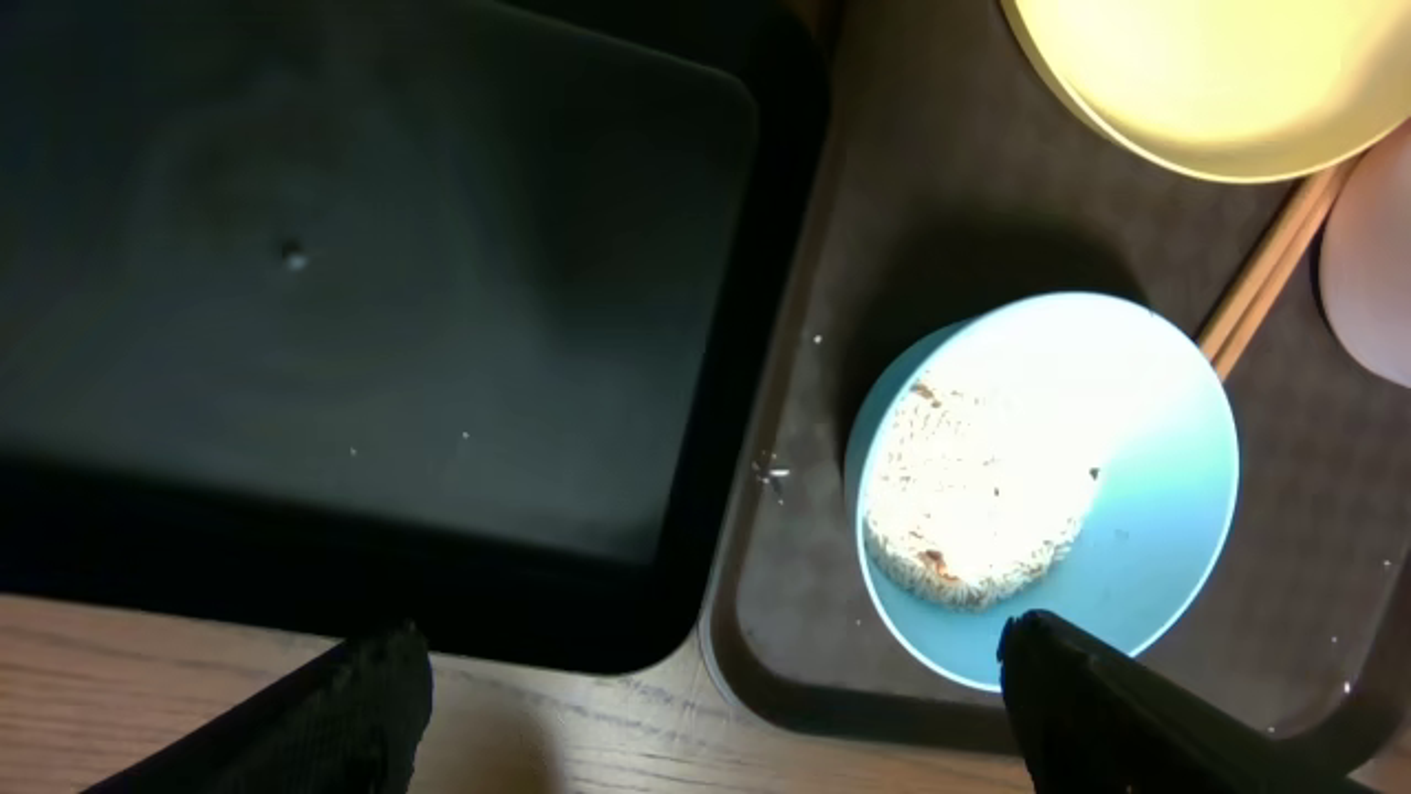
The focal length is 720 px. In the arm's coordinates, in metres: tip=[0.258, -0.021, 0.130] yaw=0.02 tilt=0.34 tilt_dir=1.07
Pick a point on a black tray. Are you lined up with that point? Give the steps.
Black tray: pixel (424, 440)
Where the gripper would land: (632, 434)
Error right in the image ≈ -0.064 m
Error up in the image ≈ -0.001 m
Image right, in the arm's axes = (cos(yaw), sin(yaw)) = (cos(0.02), sin(0.02)) = (1.000, 0.020)
Image up, in the arm's axes = (-sin(yaw), cos(yaw)) = (-0.020, 1.000)
Move = error right × image right + error up × image up = -0.064 × (1.000, 0.020) + (-0.001) × (-0.020, 1.000) = (-0.064, -0.002) m
New position = tip + move = (0.258, -0.021) + (-0.064, -0.002) = (0.194, -0.023) m
Distance to move = √((-0.064)² + (-0.002)²) = 0.064 m
Lined up (within 0.02 m)? 0.064 ≥ 0.02, so no
